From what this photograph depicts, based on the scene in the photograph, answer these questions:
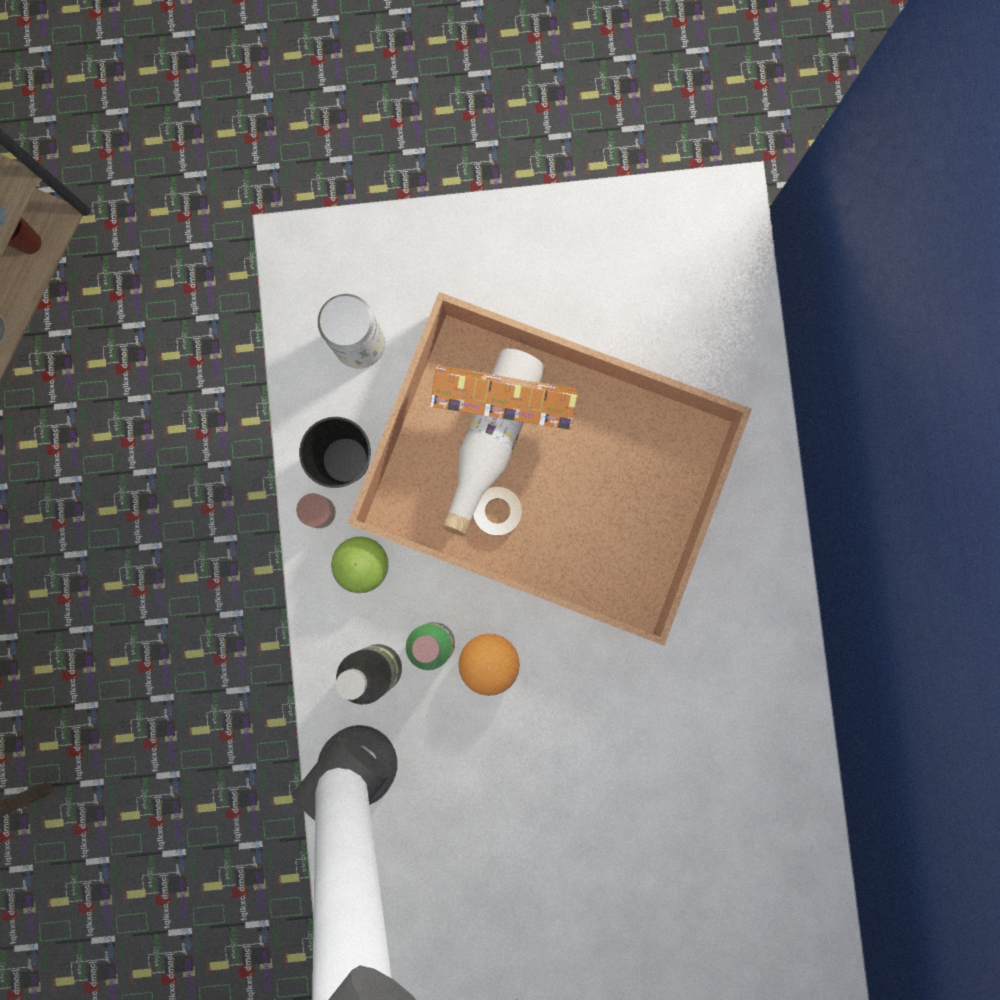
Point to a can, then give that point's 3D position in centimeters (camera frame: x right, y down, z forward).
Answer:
(351, 331), at (-17.2, -19.5, 126.2)

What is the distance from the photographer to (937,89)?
1001mm

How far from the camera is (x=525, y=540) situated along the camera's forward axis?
1359 mm

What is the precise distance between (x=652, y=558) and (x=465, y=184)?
1.232m

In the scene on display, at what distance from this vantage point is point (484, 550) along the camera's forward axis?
1.359 meters

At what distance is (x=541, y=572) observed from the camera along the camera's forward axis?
1355 mm

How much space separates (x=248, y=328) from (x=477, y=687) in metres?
1.256

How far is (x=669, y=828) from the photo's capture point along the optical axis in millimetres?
1332

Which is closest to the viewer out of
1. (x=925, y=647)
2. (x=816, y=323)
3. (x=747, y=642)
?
(x=925, y=647)

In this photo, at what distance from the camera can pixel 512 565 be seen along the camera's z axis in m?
1.357

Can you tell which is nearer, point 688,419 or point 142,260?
point 688,419

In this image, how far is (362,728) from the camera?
131.5 centimetres

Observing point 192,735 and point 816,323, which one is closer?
point 816,323

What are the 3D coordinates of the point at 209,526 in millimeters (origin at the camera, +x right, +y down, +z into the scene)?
(-600, 55, 2253)

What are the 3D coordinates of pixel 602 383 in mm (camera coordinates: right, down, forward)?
(129, -147, 1374)

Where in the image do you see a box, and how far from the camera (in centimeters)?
(503, 397), 127.1 centimeters

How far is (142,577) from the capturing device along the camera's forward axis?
2.246 metres

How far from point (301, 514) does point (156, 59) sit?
1481 mm

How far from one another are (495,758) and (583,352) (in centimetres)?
50.7
